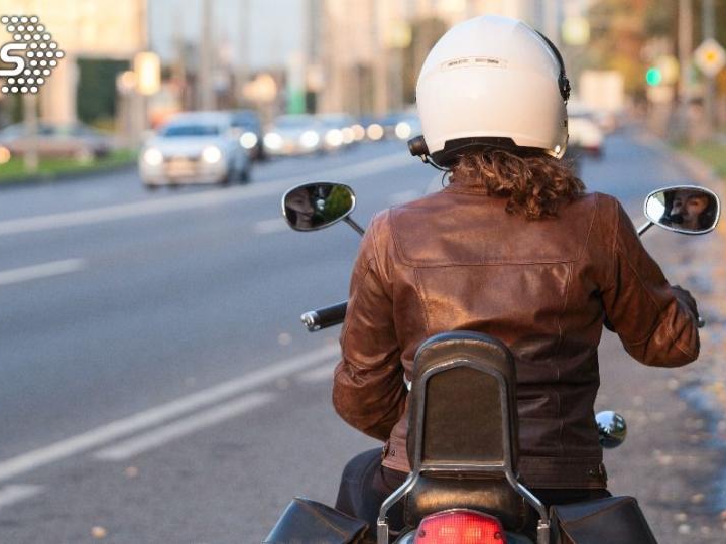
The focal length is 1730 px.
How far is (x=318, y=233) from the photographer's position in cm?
2223

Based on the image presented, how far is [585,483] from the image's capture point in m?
3.06

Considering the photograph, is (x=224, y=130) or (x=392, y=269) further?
(x=224, y=130)

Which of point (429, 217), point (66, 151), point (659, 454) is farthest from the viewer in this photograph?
point (66, 151)

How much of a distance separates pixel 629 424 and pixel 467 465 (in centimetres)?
606

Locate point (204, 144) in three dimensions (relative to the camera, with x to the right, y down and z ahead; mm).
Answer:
(-3322, -2668, 36082)

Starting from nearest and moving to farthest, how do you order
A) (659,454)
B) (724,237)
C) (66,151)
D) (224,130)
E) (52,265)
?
(659,454), (52,265), (724,237), (224,130), (66,151)

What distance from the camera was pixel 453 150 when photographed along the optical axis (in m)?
3.29

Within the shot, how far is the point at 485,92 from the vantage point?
127 inches

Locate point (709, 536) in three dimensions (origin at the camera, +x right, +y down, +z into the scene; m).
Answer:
(1.26, 0.96, 6.27)

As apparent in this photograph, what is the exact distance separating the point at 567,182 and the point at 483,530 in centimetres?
82

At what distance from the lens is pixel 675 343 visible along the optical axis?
10.8 ft

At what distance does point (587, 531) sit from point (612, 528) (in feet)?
0.14

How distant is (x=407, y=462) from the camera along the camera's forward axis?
3.04 meters

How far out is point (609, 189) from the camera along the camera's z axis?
31.8 metres

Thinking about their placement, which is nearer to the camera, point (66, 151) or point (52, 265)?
point (52, 265)

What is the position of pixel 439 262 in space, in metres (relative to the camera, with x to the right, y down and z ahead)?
(0.14, -0.02, 3.11)

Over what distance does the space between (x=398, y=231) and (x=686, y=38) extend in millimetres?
63411

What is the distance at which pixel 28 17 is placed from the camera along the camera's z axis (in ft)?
51.8

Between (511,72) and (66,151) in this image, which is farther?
(66,151)

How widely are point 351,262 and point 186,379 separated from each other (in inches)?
321

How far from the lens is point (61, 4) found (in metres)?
53.4

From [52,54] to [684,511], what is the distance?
1022 centimetres
